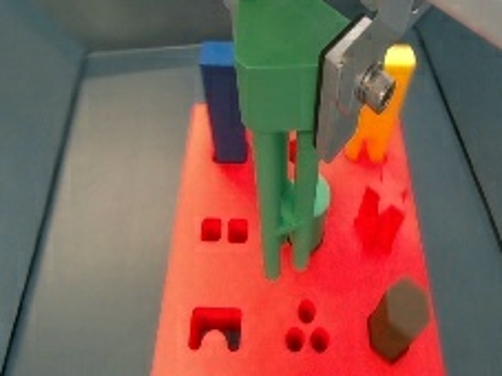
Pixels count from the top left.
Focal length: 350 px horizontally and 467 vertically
What is the maximum extent of the small dark block @ column 401, row 317? Reply in plain English.

That's around 5.2 cm.

